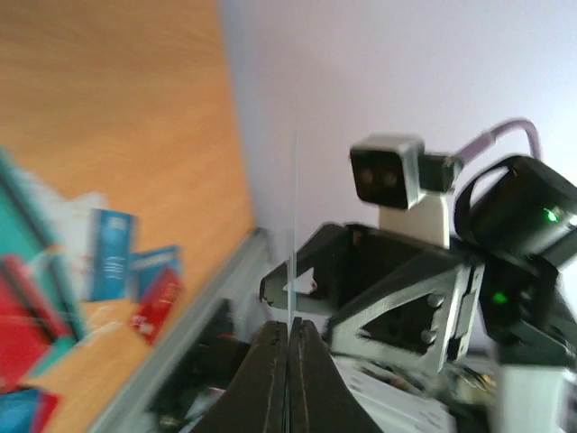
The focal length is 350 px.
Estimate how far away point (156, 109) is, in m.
0.395
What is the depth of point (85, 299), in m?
0.309
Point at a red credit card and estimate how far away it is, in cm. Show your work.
Location: (151, 315)
Endpoints: (140, 333), (176, 274)
Apparent span = √((176 - 140)² + (333 - 274)²) = 69 px
True span ≈ 8.0 cm
Depth = focal length · true span / apparent span = 350 · 8.0 / 69 = 40.6 cm
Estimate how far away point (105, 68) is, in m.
0.324
